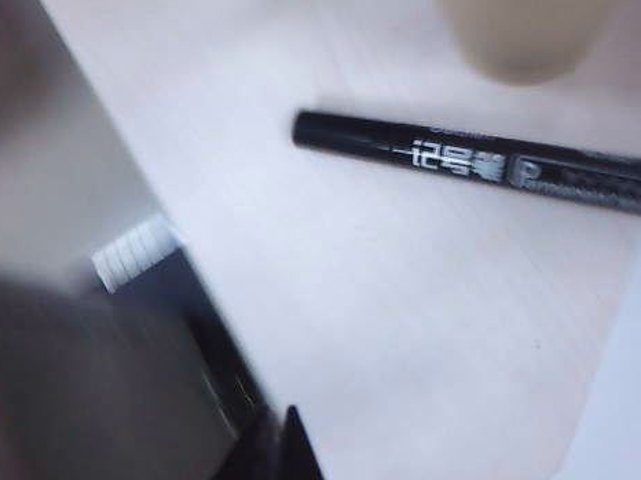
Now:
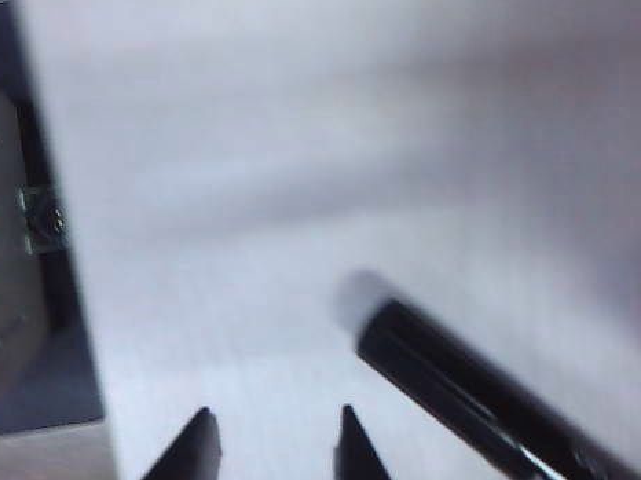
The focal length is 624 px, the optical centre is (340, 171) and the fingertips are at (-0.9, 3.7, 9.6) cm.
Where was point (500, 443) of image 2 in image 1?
[382, 152]
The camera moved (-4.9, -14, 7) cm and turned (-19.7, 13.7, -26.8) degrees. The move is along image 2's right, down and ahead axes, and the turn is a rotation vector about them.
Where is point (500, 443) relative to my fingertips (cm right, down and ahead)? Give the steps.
Same point in image 1: (382, 152)
Lens distortion: small
Without the rotation = (382, 152) rotated by (19.7, -13.7, 26.8) degrees = (291, -81)
Disparity in y = -81 − 443 = -524 px
Pixels from centre = -81 − 171 = -252 px
Depth = (focal length × move down − pixels from centre × move ahead) / disparity = (624 × (-14) − (-252) × 7) / (-524) = (-8736 − (-1764)) / (-524) = -6972 / (-524) = 13.3 cm
Right of the camera = (x − centre x) × depth / focal length = (500 − 340) × 13.3 / 624 = 3.4 cm
Down from the camera = (y − centre y) × depth / focal length = (443 − 171) × 13.3 / 624 = 5.8 cm
Offset = (right, down, depth) − fingertips = (3.4, 5.8, 13.3) − (-0.9, 3.7, 9.6) = (4.3, 2.1, 3.7) cm
Between the fingers? no
